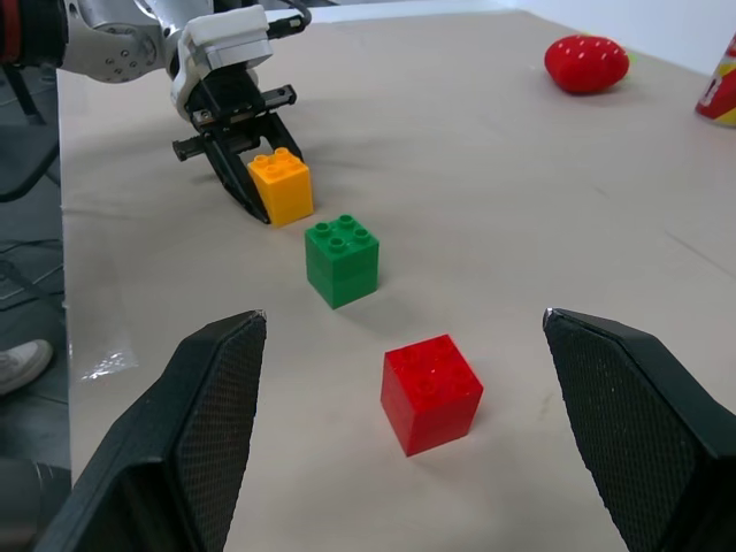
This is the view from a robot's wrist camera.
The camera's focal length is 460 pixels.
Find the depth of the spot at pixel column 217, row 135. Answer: 31.4 cm.
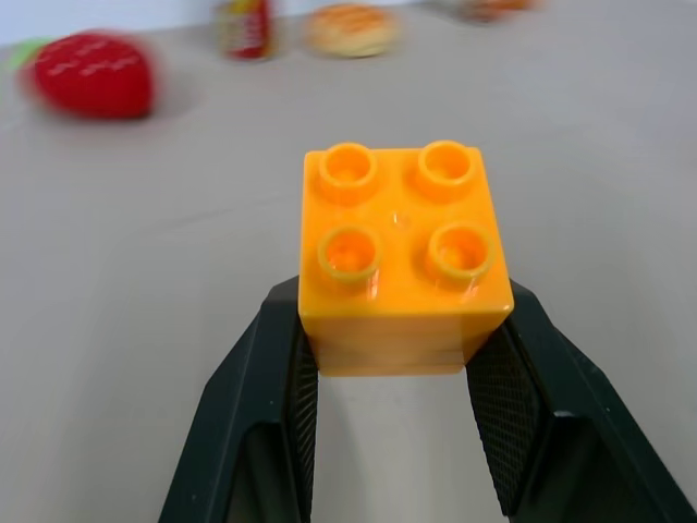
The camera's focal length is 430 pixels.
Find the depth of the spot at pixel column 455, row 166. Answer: 7.6 cm.
